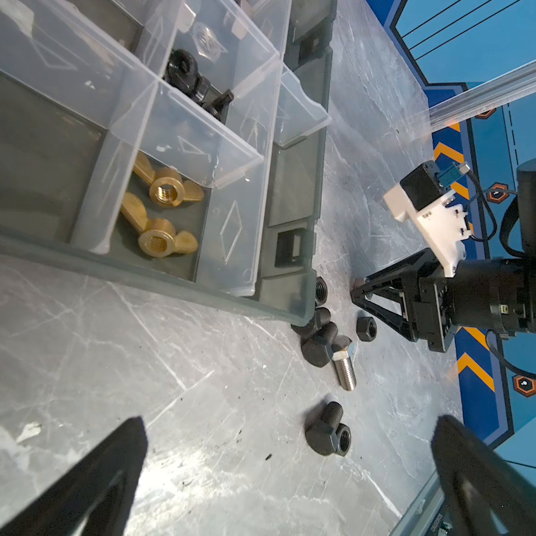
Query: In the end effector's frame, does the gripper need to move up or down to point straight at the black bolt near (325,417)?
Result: down
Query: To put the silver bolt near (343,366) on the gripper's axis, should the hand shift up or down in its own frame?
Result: down
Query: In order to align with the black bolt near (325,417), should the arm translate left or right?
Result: right
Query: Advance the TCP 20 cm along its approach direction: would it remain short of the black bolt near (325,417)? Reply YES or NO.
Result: NO
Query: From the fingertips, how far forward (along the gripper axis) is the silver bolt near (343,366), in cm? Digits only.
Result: 15.4
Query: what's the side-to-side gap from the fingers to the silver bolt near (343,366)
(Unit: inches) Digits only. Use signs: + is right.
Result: 2.1
